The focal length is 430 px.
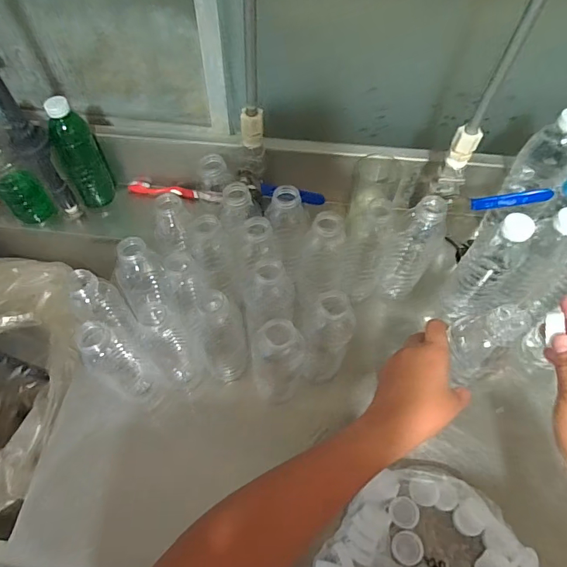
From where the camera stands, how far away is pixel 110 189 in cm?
70.8

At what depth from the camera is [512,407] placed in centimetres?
53.0

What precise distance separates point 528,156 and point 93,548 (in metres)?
0.712

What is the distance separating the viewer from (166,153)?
2.242ft

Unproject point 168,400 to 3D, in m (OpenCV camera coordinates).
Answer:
(-0.151, 0.152, 0.541)

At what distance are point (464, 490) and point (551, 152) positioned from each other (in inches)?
16.52

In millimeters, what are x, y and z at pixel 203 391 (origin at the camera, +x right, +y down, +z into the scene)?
(-106, 142, 546)

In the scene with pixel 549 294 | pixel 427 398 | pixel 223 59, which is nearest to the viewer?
pixel 427 398

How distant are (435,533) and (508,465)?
0.395 feet

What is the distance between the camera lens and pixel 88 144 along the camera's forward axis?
0.636 m

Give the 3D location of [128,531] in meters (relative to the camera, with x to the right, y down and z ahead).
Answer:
(-0.180, 0.288, 0.471)

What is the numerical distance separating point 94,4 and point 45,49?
0.419ft

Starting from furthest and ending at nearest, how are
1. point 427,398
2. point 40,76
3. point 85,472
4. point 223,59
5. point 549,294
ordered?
point 40,76, point 223,59, point 549,294, point 85,472, point 427,398

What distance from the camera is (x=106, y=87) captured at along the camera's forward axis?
2.436 feet

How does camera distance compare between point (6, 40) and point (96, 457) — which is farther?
point (6, 40)

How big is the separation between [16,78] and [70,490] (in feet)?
2.302

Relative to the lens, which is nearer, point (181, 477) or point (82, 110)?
point (181, 477)

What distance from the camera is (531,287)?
55.9cm

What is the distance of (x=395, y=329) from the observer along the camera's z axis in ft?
2.184

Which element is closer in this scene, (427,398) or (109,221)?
(427,398)

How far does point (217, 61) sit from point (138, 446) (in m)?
0.542

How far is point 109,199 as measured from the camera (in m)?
0.712

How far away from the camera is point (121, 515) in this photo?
47.9cm
